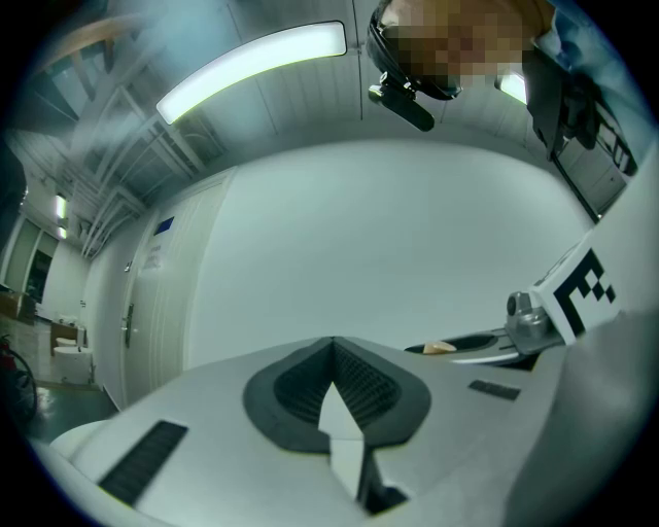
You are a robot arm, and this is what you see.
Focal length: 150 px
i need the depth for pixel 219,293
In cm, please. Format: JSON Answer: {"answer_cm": 34.1}
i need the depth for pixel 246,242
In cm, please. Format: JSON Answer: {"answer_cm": 37.5}
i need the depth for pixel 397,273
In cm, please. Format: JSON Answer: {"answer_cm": 29.6}
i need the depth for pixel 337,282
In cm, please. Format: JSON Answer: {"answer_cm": 30.8}
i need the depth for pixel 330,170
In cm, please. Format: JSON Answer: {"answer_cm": 41.1}
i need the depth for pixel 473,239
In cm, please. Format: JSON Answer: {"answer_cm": 29.3}
